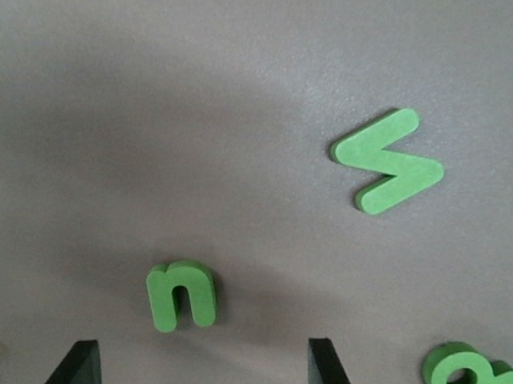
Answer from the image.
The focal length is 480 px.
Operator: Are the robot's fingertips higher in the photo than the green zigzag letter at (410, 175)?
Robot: No.
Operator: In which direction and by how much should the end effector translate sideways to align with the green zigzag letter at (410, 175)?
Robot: For the green zigzag letter at (410, 175): 7.3 cm right.
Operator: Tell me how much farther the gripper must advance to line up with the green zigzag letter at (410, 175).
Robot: About 1.0 cm, forward only.
